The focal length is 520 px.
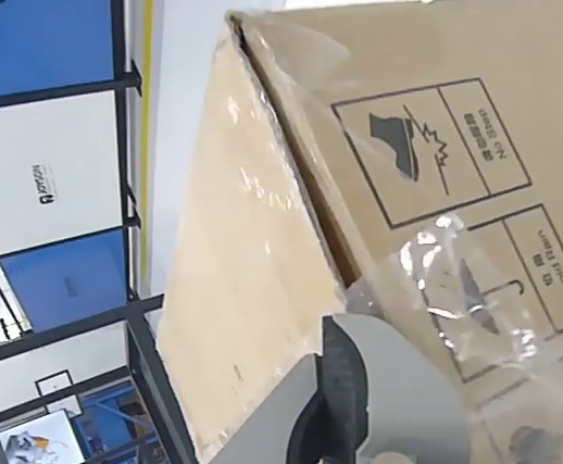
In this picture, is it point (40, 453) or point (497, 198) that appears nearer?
point (497, 198)

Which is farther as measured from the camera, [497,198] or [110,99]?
[110,99]

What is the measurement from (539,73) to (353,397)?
124mm

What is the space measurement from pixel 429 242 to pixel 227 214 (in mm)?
74

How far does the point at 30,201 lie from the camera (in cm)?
330.9

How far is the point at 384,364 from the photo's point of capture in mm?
98

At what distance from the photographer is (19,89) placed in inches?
108.47

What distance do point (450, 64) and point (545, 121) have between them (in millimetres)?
34

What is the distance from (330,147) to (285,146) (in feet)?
0.041

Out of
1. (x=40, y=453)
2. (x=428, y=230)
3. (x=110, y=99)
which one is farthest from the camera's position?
(x=40, y=453)

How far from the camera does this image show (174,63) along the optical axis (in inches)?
100.83

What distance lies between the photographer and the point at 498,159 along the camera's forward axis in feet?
0.477

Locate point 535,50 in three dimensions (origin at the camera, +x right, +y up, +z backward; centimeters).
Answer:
(7.9, 5.6, -16.7)

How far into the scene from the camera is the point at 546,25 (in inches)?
6.85

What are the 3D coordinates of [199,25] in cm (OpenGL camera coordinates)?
(-31.8, 76.1, -221.0)

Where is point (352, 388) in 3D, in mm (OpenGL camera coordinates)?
(13, -32, -100)

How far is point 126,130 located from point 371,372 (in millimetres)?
3264

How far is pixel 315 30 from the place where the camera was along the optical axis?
14.7cm

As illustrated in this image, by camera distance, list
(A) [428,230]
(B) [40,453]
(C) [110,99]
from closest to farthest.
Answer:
(A) [428,230], (C) [110,99], (B) [40,453]

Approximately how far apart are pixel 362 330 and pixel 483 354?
0.114ft

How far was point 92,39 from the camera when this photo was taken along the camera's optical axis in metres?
2.727

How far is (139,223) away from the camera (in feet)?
12.550
